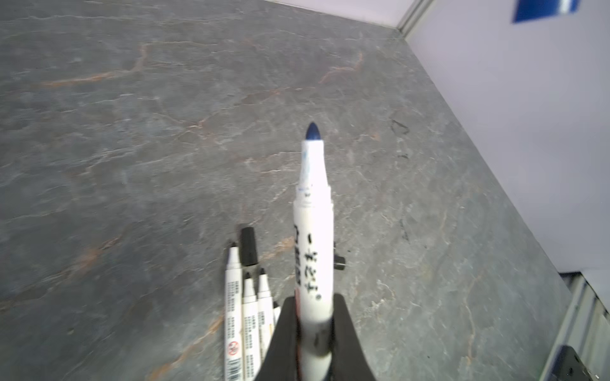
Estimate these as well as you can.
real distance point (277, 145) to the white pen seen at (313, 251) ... 22.9cm
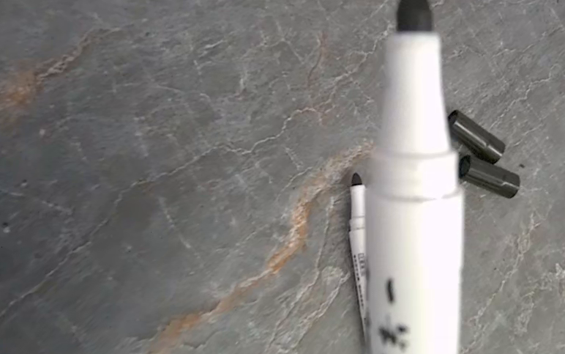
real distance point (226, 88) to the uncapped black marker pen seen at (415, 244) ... 17.8cm
